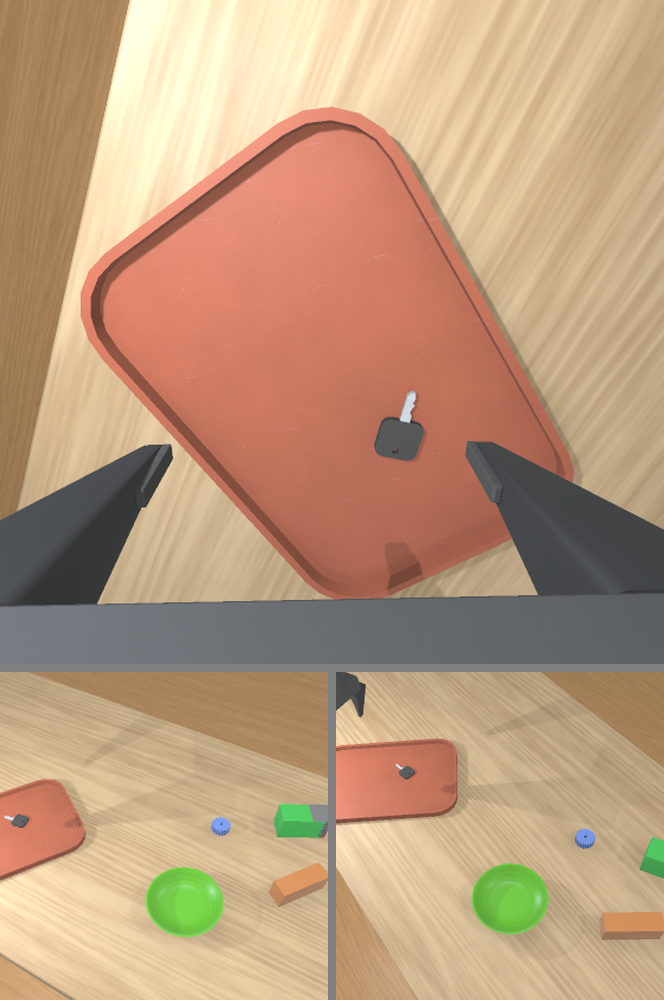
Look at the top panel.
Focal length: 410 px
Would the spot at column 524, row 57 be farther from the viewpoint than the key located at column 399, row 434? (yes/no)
No.
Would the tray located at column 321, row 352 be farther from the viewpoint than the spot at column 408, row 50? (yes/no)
Yes.
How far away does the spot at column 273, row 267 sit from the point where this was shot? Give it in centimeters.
22.1 centimeters.
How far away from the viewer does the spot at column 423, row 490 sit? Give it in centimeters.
27.0 centimeters.
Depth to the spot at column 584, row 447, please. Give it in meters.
0.262 meters.
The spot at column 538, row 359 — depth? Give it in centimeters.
24.2 centimeters.
